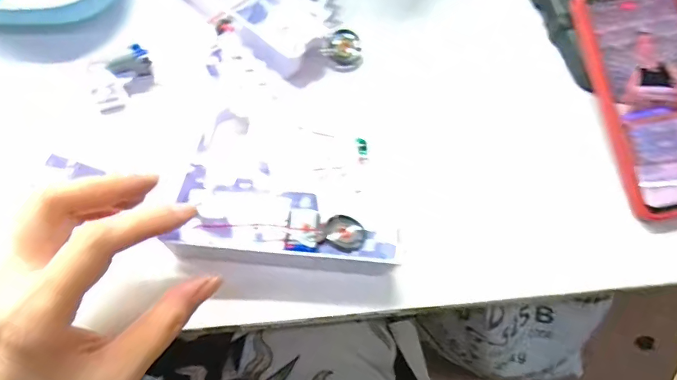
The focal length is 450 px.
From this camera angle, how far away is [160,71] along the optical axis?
324mm

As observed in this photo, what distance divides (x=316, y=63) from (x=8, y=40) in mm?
223

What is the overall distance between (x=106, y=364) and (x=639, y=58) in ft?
1.198

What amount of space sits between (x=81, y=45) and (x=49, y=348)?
242 mm

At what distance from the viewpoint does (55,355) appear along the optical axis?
187 mm

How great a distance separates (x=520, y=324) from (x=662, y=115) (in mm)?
472

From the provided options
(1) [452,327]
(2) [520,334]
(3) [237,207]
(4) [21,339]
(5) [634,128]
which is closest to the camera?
(4) [21,339]

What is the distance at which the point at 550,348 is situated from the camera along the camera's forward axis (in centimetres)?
72.8

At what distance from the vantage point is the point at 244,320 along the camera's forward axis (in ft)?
0.869

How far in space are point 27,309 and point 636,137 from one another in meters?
0.353

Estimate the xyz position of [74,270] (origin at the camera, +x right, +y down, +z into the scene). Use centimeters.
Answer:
(-10.9, 3.3, 18.5)

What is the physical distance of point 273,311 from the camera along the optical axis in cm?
27.1

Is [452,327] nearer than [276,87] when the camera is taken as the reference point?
No

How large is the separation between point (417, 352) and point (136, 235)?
0.438 meters

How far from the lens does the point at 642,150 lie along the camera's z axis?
0.298 metres

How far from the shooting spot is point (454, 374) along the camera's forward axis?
3.016 feet

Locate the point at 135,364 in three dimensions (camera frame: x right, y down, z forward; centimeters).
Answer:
(-9.2, 7.9, 20.5)

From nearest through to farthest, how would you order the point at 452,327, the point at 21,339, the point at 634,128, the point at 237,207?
the point at 21,339 → the point at 237,207 → the point at 634,128 → the point at 452,327

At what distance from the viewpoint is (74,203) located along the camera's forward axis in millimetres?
202

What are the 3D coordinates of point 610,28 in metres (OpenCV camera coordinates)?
(0.186, -0.110, 0.308)

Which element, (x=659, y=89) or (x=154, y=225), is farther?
(x=659, y=89)

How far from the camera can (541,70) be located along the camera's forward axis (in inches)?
13.56

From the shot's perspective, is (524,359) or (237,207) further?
(524,359)
